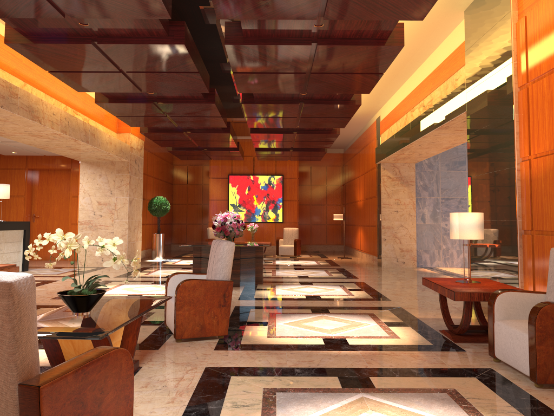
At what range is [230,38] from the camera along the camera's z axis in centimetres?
577

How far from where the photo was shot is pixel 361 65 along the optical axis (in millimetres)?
6482

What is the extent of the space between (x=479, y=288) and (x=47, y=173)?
13175 mm

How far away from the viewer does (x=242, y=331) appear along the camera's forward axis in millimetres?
5111

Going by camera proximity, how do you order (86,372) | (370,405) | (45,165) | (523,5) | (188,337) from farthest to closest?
1. (45,165)
2. (523,5)
3. (188,337)
4. (370,405)
5. (86,372)

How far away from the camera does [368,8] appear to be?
187 inches

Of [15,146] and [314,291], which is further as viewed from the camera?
[15,146]

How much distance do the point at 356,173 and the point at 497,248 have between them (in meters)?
10.5

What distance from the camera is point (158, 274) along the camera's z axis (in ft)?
34.7

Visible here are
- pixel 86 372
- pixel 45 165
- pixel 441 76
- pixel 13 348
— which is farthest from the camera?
pixel 45 165

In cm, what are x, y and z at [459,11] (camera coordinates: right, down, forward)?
(261, -254, 685)

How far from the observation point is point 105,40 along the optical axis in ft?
18.9

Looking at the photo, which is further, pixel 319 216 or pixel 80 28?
pixel 319 216

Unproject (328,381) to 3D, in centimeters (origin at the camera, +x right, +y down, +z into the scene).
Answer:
(38, 141, 352)

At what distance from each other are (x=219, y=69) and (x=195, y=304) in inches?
235

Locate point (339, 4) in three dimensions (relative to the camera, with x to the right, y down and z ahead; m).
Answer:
(0.61, -1.80, 4.68)

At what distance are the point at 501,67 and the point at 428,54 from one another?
3101 millimetres

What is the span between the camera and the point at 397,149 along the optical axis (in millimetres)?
10528

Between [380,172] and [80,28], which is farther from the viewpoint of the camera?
[380,172]

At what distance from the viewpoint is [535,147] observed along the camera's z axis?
5.05m

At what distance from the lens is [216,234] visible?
30.1ft

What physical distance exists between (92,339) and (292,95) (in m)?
6.29

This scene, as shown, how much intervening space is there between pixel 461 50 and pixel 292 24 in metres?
3.13
